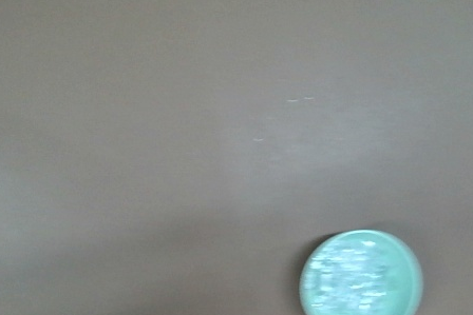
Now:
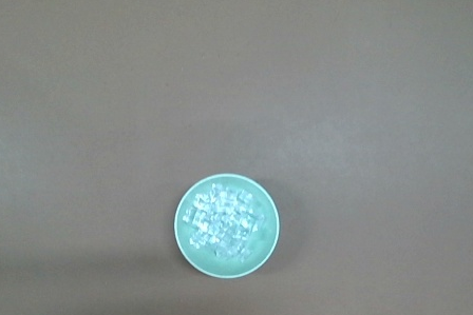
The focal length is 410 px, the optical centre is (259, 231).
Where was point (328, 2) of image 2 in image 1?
[422, 17]
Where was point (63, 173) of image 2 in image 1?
[162, 257]
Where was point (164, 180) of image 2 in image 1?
[272, 245]
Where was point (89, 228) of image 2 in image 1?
[200, 310]
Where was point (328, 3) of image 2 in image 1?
[422, 18]
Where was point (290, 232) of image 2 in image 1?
[418, 275]
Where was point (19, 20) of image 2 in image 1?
[87, 101]
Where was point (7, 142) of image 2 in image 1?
[97, 235]
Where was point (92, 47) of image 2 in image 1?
[170, 116]
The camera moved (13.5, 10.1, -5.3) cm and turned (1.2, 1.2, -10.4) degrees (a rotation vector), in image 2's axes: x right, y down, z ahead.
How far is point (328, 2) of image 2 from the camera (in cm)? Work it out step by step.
In image 1: (422, 17)
Lens distortion: small
With the camera's turn undone = (422, 17) rotated by (-1.2, -1.2, 10.4) degrees = (445, 61)
Parallax in x = 445 − 328 = 117 px
Pixels from centre = 445 − 259 = 186 px
Depth = (focal length × move right − pixels from centre × move ahead) / parallax = (410 × 13.5 − 186 × (-5.3)) / 117 = (5535 − (-985.8)) / 117 = 6520.8 / 117 = 55.7 cm
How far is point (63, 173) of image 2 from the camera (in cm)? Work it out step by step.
In image 1: (162, 257)
Lens distortion: small
With the camera's turn undone = (162, 257) rotated by (-1.2, -1.2, 10.4) degrees = (149, 247)
Parallax in x = 149 − 63 = 86 px
Pixels from centre = 149 − 259 = -110 px
Depth = (focal length × move right − pixels from centre × move ahead) / parallax = (410 × 13.5 − (-110) × (-5.3)) / 86 = (5535 − 583) / 86 = 4952 / 86 = 57.6 cm
